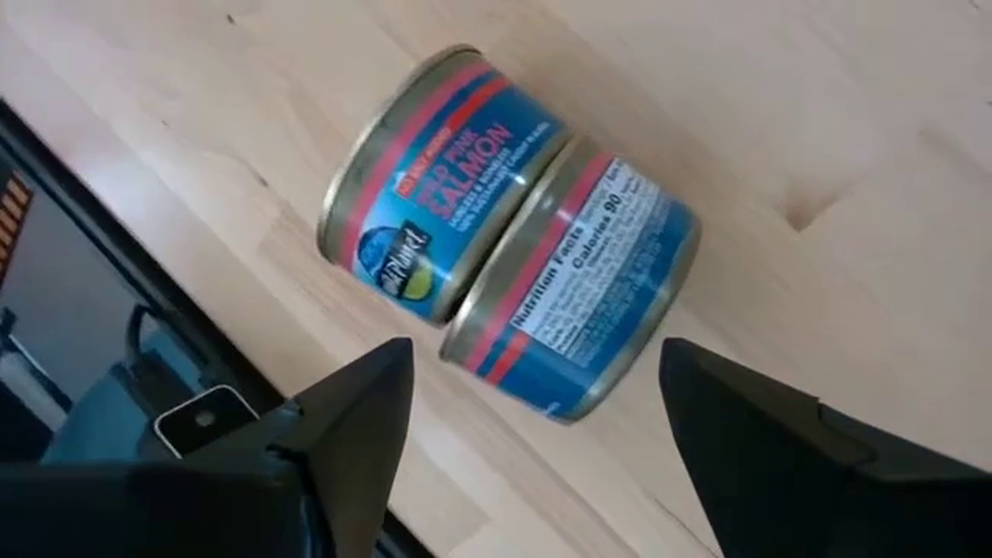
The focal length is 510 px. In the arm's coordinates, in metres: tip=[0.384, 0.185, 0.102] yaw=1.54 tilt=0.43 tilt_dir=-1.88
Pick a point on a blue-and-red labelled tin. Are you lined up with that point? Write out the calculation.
Blue-and-red labelled tin: pixel (462, 140)
Spot straight below the gripper: (566, 332)
Error right in the picture ≈ -0.030 m
Error up in the picture ≈ 0.048 m
Picture right, in the arm's axes = (cos(yaw), sin(yaw)) = (cos(1.54), sin(1.54)) = (0.031, 1.000)
Picture up, in the arm's axes = (-sin(yaw), cos(yaw)) = (-1.000, 0.031)
Move = error right * picture right + error up * picture up = -0.030 * (0.031, 1.000) + 0.048 * (-1.000, 0.031) = (-0.049, -0.029) m
New position = tip + move = (0.384, 0.185) + (-0.049, -0.029) = (0.335, 0.156) m
Distance to move = sqrt((-0.049)^2 + (-0.029)^2) = 0.057 m
Lined up (within 0.02 m)? 0.057 >= 0.02, so no
